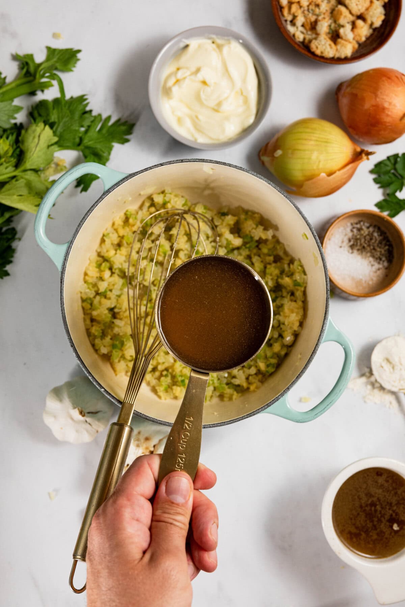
The range from the camera to the wire whisk at column 145, row 333 is 54.6 cm.
Of the whole yellow onion at column 312, row 156 and the gold measuring cup at column 198, row 377, the lower depth value goes to the gold measuring cup.
In camera coordinates, the white ceramic bowl at column 175, row 50 has a depth of 55.7 cm.
To grasp the whole yellow onion at column 312, row 156, the gripper must open about 6.7 cm.
Physically, the wire whisk at column 145, row 333 is about 33.3 cm in length.
